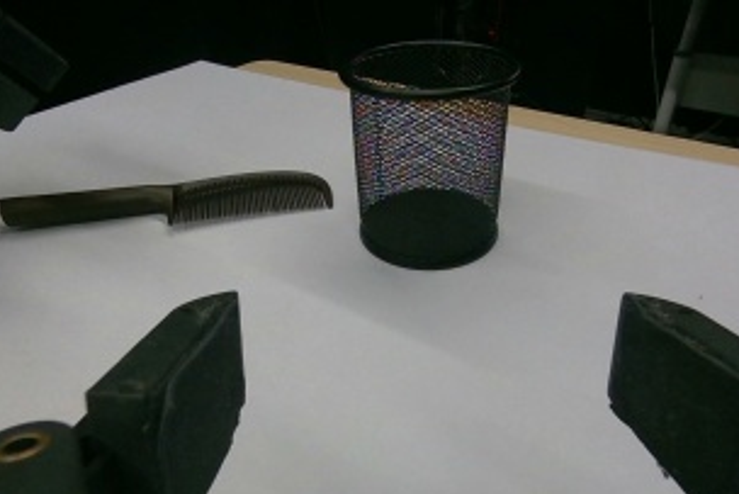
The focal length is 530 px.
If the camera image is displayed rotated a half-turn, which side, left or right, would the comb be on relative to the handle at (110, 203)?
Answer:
Left
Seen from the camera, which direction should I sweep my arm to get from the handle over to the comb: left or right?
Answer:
Right
